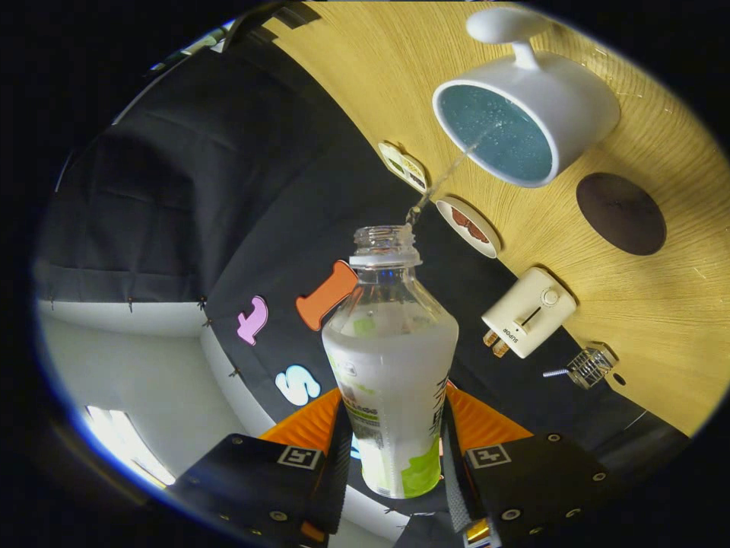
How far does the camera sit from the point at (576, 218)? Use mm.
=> Roughly 177 millimetres.
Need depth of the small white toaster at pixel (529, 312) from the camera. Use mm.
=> The depth is 332 millimetres.
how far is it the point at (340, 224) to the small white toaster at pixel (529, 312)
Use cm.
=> My estimate is 69.1 centimetres.
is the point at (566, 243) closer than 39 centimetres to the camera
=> yes
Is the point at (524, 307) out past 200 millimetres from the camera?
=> yes
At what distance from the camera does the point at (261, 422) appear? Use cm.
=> Approximately 181.3 centimetres.
